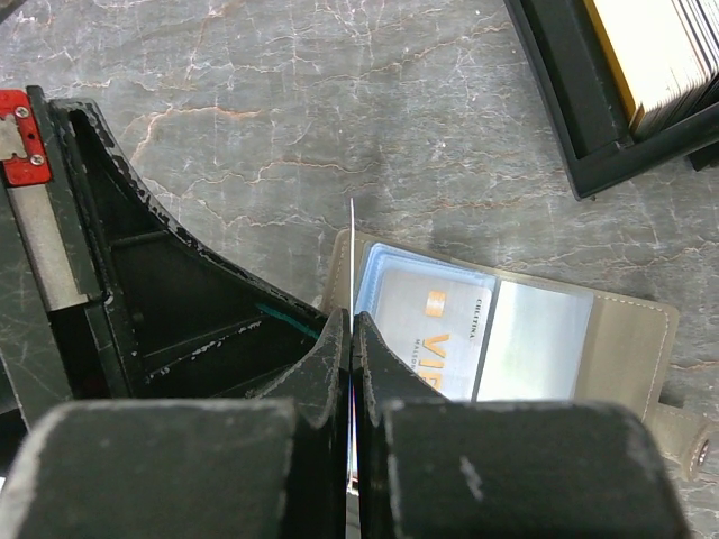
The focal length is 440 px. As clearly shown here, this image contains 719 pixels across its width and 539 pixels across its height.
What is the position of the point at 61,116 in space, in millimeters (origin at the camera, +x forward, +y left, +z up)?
(104, 71, 37)

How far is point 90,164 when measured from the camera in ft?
0.378

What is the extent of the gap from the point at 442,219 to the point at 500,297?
4.8 cm

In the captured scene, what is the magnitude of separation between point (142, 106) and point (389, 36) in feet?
0.556

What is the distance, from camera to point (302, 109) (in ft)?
0.829

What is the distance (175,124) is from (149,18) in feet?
0.261

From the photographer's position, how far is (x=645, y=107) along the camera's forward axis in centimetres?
14.9

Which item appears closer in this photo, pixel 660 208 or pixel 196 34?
pixel 660 208

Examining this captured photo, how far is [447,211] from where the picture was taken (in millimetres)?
224

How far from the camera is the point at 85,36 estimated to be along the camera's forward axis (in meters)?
0.310

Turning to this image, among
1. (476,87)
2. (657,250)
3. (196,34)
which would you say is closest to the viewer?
(657,250)

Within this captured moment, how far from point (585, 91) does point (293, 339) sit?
0.488 feet

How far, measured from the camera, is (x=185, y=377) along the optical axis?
0.454ft

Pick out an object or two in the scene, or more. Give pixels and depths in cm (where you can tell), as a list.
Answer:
- card holder (629, 337): 19.6 cm
- pale blue credit card (433, 320): 22.3 cm
- thin card (352, 241)

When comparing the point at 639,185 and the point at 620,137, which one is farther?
the point at 639,185

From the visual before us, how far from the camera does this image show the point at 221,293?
14.7 cm

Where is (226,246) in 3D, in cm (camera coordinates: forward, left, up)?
(26.3, 7.9, 1.5)

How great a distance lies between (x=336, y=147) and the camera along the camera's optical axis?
0.245 metres
